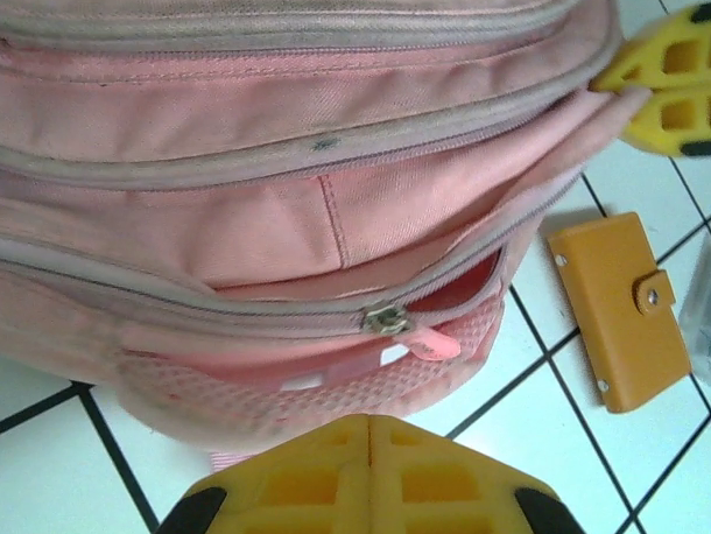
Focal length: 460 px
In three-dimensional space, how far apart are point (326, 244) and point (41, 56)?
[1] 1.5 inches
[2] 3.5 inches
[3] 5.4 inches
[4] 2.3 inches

[2]

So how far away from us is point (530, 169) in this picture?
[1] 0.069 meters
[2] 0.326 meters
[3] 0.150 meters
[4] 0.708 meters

[3]

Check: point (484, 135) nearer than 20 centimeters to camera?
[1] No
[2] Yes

[2]

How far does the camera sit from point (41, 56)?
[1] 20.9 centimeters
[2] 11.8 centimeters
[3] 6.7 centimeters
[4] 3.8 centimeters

[2]

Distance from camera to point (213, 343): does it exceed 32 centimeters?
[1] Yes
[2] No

[2]

